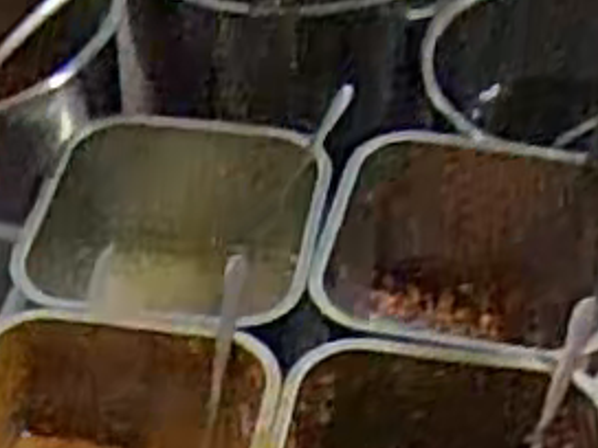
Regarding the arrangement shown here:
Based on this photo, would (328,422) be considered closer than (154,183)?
Yes

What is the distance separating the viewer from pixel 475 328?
0.893m

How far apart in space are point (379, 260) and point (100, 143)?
0.183 m

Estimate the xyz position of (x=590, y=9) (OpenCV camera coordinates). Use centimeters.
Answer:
(20.2, -14.8, 100.7)

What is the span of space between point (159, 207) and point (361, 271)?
0.136 m

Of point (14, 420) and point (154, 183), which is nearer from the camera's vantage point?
point (14, 420)

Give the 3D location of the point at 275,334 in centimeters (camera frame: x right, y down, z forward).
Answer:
(-1.2, 5.8, 74.2)

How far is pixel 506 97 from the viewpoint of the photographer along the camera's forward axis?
0.999 metres

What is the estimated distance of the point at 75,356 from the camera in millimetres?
743

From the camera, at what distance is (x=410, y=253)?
87.3cm

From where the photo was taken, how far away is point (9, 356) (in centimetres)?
72.6

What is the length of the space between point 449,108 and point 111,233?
251 millimetres

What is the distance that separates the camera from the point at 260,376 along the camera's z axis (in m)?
0.747

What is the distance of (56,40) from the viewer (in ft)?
3.082

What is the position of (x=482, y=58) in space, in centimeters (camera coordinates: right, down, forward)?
(12.4, -11.2, 98.0)

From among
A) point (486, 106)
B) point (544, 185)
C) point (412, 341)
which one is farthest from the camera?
point (486, 106)

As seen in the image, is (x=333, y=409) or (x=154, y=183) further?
(x=154, y=183)

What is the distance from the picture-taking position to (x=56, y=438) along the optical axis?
77.4 centimetres

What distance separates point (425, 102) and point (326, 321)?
0.904ft

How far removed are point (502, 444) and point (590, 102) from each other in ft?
1.205

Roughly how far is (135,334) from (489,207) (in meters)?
0.242

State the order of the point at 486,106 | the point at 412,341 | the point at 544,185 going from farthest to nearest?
the point at 486,106 → the point at 544,185 → the point at 412,341

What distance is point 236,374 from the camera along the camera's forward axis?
748 millimetres
